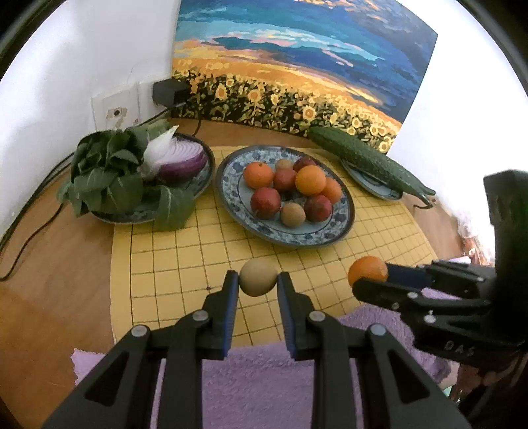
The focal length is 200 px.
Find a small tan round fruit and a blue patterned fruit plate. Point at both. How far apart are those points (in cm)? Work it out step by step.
Small tan round fruit: at (258, 276), depth ≈ 11.6 cm
Blue patterned fruit plate: at (231, 198), depth ≈ 21.9 cm
Gap in the image plane ≈ 6.5 cm
Depth gap = 21.9 − 11.6 = 10.3 cm
Straight-line distance = √(gap in the image plane² + depth gap²) = √(6.5² + 10.3²) = 12.2 cm
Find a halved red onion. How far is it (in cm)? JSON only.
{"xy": [180, 158], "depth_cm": 18.2}
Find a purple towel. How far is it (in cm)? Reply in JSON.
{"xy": [257, 379], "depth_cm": 11.8}
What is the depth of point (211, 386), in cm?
10.8
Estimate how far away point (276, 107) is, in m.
0.342
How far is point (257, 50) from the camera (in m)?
0.255
